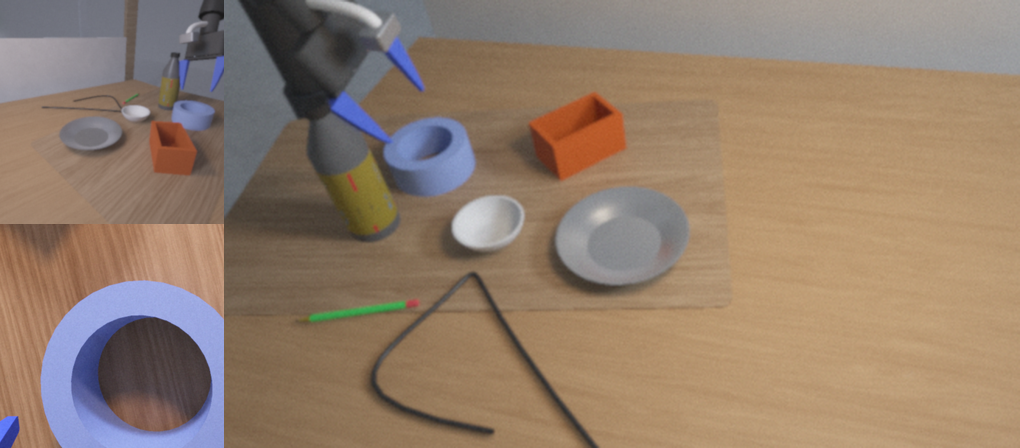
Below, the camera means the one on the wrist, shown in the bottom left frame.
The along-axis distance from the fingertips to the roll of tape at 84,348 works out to 6.7 cm.
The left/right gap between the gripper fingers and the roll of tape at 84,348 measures 2.8 cm left.
